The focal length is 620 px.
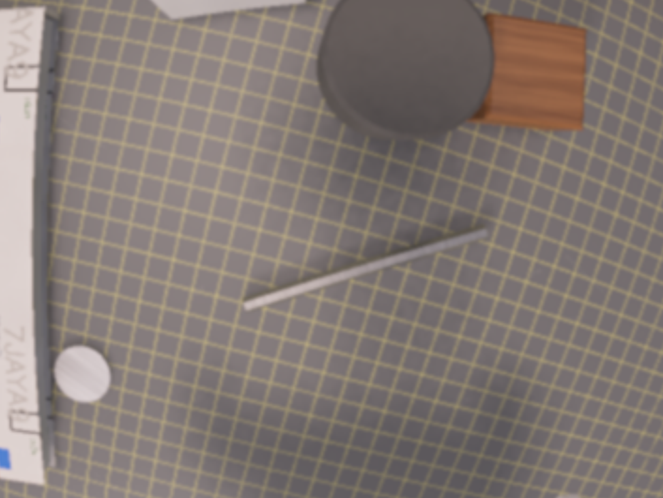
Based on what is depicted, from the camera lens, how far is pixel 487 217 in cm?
20.2

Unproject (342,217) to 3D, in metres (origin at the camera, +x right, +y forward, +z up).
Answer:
(0.004, 0.199, 0.010)

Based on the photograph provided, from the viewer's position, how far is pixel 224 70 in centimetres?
18.9

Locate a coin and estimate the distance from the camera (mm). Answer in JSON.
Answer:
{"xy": [83, 373], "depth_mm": 200}

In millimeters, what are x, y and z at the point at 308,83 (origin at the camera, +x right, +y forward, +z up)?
(-7, 191, 52)

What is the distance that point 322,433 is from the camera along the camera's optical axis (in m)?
0.21

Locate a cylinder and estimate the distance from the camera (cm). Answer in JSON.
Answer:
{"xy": [404, 57], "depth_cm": 15.3}

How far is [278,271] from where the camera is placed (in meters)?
0.20

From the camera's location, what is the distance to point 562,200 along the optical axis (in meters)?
0.20

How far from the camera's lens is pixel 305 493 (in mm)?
215

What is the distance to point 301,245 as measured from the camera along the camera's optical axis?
0.655 ft

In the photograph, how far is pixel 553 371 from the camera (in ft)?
0.70

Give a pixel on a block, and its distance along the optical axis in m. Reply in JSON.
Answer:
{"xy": [536, 74], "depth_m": 0.164}
